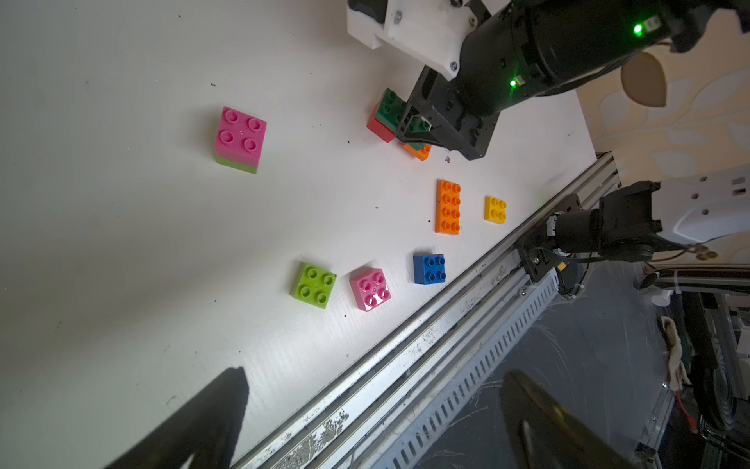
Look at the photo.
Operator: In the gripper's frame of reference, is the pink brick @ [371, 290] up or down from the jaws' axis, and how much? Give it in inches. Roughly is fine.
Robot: It's 3 inches down.
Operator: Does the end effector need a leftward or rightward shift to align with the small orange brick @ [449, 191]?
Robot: My answer: right.
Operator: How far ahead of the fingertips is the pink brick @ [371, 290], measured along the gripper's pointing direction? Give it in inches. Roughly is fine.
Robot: Around 6 inches to go.
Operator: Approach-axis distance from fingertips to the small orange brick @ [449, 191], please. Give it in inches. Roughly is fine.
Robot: Approximately 10 inches.
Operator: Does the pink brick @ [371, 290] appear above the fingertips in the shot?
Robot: Yep.
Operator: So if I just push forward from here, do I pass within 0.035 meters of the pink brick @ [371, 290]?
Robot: nope
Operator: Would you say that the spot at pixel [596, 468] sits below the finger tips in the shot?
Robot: Yep.
